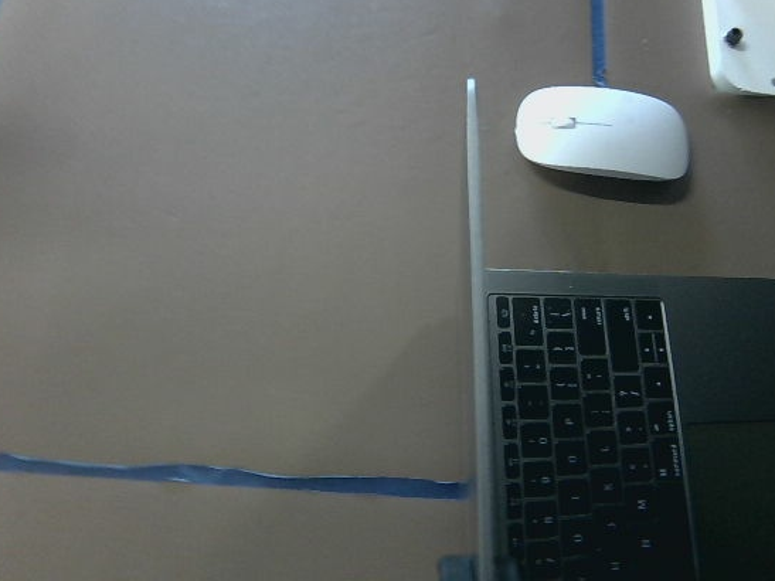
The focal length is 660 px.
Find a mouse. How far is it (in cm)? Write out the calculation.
Position in the image: (590, 131)
Opposite edges: (516, 121), (688, 141)
Size in the image = √((688 - 516)² + (141 - 121)²) = 173 px
True size ≈ 11.1 cm
Distance from the camera = focal length × true size / size in the image = 660 × 11.1 / 173 = 42.3 cm
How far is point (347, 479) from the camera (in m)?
0.354
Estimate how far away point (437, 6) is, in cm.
45.2
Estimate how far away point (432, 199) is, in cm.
40.8
